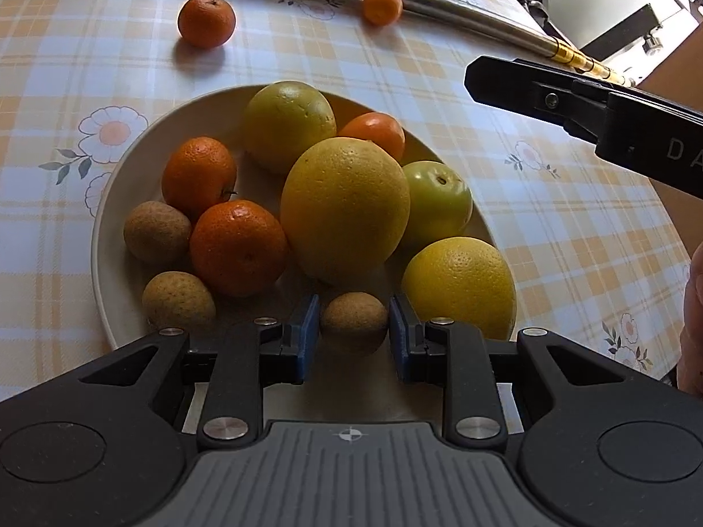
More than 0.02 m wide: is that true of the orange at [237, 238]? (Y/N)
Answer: Y
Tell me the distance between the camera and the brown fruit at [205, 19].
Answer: ~0.237 m
